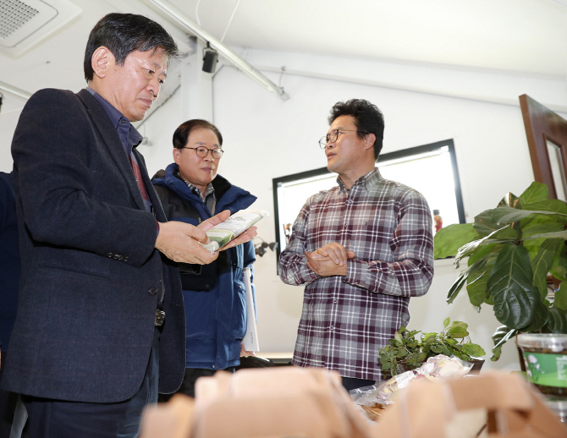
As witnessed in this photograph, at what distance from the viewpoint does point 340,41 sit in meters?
3.82

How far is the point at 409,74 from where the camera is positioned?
3785mm

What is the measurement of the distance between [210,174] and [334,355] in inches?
42.1

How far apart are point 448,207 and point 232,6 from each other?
8.21ft

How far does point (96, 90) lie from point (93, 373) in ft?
2.43

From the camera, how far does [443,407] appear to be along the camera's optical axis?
0.33m

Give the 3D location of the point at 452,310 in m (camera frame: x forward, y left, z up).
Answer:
(3.50, -1.27, -0.69)

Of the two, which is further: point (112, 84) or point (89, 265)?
point (112, 84)

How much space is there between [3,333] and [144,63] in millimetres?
907

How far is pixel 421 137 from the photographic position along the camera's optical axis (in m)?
3.86

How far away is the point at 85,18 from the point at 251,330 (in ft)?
11.1

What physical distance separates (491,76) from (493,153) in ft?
1.86

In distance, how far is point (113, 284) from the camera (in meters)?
1.00

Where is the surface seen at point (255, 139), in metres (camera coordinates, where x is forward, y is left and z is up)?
(4.93, 0.30, 0.84)

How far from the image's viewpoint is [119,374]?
961 mm

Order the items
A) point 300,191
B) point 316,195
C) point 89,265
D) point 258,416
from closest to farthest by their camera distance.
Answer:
point 258,416
point 89,265
point 316,195
point 300,191

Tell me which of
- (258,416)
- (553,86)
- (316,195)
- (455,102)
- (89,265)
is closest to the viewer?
(258,416)

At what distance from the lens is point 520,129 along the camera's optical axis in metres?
3.44

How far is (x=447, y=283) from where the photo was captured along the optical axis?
11.8ft

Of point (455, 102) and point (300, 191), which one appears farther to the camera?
point (300, 191)

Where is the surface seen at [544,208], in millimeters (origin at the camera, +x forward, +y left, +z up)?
(1313, -739, 30)

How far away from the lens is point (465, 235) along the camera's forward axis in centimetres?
148

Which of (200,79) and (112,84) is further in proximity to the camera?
(200,79)
